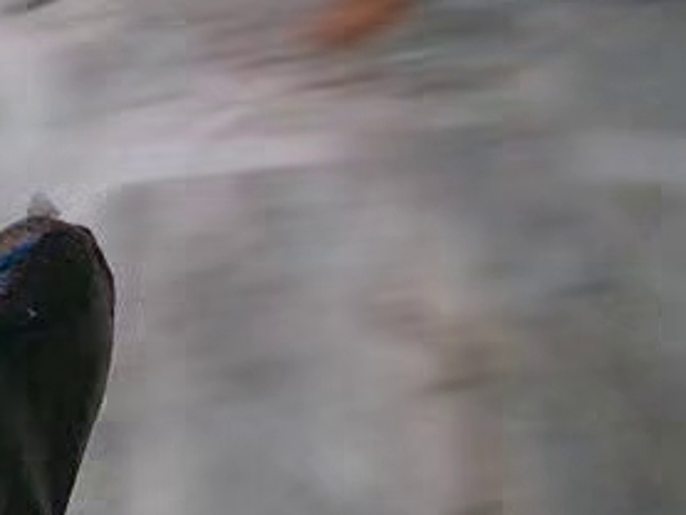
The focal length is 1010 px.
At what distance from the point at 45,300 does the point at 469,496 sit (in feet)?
3.046

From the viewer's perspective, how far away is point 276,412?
1.029 metres

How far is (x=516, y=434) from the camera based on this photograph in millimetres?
1021

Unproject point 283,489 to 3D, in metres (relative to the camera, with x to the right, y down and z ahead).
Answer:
(-0.058, 0.220, 0.973)

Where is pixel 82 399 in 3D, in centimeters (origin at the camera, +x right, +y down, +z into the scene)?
(-2.4, 1.3, 9.4)

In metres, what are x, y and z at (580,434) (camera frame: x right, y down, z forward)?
(0.238, 0.177, 1.024)

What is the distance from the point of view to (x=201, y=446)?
3.273 ft

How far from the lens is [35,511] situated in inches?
3.22

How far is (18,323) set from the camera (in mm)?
78

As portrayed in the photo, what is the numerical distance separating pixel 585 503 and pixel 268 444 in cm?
31.0

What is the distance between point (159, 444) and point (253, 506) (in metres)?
0.115

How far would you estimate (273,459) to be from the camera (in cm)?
99.2

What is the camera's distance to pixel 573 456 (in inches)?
39.59

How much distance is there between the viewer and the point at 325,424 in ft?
3.345

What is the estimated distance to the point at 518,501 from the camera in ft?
3.187
